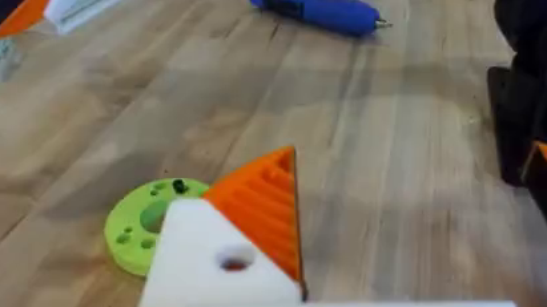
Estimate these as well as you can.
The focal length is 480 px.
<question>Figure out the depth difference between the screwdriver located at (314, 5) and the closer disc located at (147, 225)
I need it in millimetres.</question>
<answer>around 275mm</answer>
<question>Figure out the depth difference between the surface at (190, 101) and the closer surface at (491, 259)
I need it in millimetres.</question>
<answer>around 183mm</answer>
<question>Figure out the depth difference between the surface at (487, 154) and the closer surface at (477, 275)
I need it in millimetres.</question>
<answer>around 103mm</answer>
